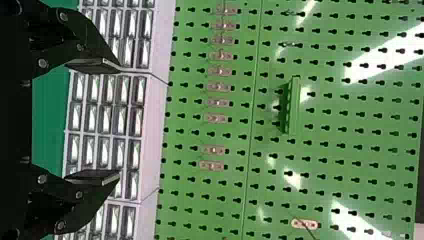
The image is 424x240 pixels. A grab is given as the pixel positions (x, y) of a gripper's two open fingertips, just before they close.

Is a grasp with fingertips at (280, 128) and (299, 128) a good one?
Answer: No

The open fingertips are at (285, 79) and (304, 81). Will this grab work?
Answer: No

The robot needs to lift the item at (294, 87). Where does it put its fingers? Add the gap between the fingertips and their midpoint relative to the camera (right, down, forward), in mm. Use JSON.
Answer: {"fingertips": [[282, 109], [301, 109]], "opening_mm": 54, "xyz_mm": [226, -35, 618]}

